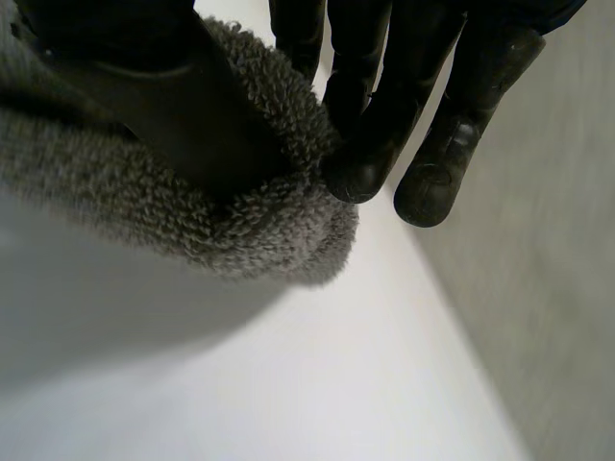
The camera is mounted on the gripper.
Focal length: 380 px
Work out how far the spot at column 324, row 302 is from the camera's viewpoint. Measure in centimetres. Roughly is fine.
Maybe 48 centimetres.

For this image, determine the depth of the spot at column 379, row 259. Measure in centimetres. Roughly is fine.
Close to 56 centimetres.

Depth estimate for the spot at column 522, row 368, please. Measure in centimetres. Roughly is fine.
The depth is 60 centimetres.

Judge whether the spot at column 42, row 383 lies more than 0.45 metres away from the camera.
no

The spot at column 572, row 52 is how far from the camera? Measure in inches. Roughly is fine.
I'd say 21 inches.

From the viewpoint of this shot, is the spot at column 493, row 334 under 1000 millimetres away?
yes

